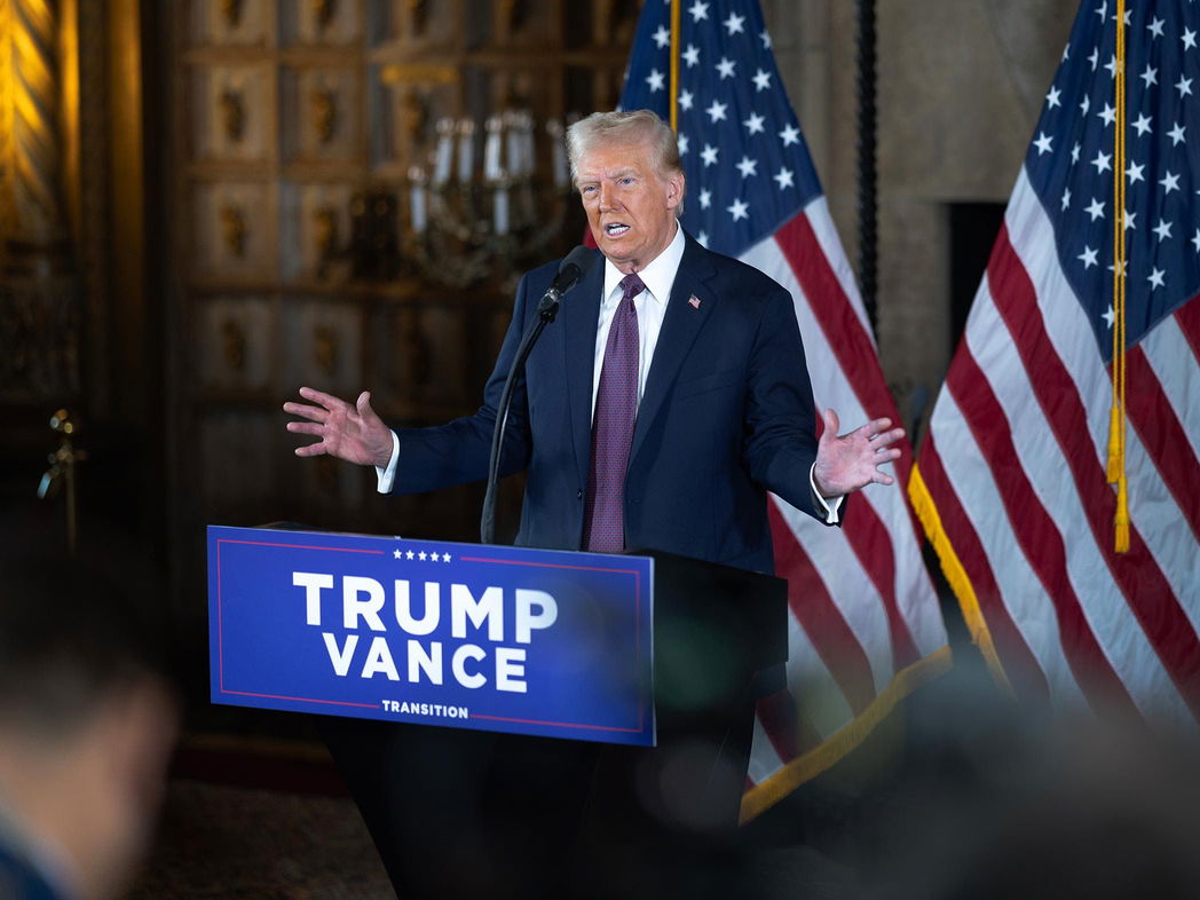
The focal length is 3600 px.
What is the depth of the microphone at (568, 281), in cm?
546.9
